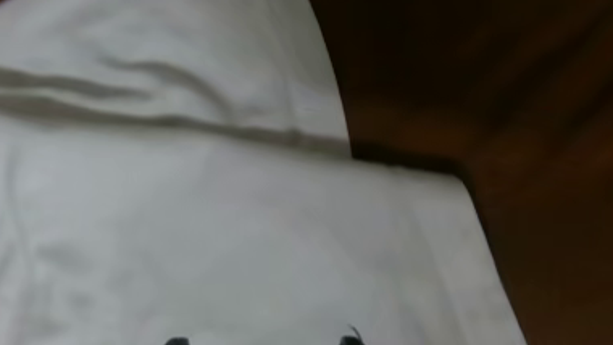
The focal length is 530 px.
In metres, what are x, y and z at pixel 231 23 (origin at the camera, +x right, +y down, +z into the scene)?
(-0.033, -0.064, 0.226)

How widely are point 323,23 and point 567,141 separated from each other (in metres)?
0.10

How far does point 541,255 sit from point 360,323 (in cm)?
7.2

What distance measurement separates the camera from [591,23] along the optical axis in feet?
0.65

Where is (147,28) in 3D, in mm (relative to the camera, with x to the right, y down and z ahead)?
(-73, -66, 235)

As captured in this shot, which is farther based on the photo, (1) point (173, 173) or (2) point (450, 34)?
(1) point (173, 173)

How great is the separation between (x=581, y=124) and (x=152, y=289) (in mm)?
185

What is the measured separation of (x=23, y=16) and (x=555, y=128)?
24.5cm

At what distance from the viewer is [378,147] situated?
0.693 ft

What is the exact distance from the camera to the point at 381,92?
21.2 cm

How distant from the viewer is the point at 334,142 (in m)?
0.21

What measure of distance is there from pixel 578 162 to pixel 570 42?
0.142ft

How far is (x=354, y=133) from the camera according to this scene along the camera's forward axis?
0.700ft

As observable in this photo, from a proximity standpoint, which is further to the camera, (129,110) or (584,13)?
(129,110)

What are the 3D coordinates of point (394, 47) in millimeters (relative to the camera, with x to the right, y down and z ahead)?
(34, -49, 211)

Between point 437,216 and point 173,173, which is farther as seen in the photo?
point 173,173

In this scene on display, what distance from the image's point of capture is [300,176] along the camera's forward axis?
21.7 centimetres

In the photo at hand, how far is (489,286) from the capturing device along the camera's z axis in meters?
0.20

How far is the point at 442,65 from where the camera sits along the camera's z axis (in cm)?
20.7

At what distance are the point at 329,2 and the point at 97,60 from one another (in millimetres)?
111

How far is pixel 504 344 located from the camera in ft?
0.65
